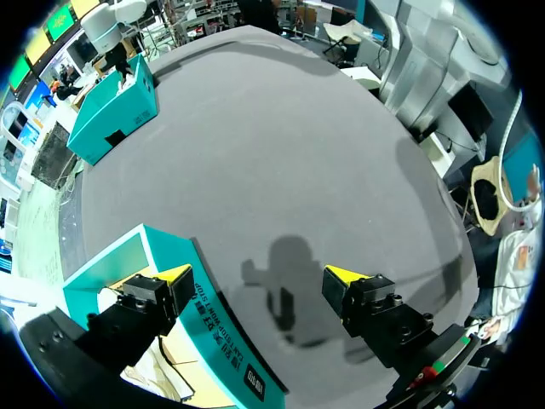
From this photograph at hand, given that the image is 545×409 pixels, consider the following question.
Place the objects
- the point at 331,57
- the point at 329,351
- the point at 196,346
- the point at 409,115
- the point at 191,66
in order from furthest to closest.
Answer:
the point at 331,57 > the point at 409,115 > the point at 191,66 > the point at 329,351 > the point at 196,346

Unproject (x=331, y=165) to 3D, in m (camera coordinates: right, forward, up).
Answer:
(0.130, 0.341, 0.077)

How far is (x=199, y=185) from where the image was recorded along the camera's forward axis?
339mm

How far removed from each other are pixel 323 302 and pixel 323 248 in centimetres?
9.7

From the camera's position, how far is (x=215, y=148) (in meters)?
0.364

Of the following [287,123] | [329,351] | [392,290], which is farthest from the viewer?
[287,123]

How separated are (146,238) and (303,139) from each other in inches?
13.36

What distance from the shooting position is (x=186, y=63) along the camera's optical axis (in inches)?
20.39

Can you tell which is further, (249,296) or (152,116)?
(152,116)

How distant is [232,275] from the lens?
0.285 metres

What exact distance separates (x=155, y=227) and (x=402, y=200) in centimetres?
52.4

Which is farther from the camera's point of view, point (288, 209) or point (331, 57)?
point (331, 57)

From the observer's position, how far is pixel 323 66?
46.3 cm

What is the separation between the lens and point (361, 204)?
31.4 centimetres

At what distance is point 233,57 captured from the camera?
0.499 meters

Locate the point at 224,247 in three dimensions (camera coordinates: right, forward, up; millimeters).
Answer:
(-74, 300, -75)

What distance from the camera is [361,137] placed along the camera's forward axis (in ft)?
1.186

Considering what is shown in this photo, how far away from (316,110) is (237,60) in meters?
0.373

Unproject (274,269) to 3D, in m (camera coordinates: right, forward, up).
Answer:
(0.013, 0.286, -0.109)

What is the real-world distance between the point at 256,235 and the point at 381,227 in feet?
0.792

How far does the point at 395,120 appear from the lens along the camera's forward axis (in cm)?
38.1

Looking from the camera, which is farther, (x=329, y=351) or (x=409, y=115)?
(x=409, y=115)

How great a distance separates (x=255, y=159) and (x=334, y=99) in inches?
11.34
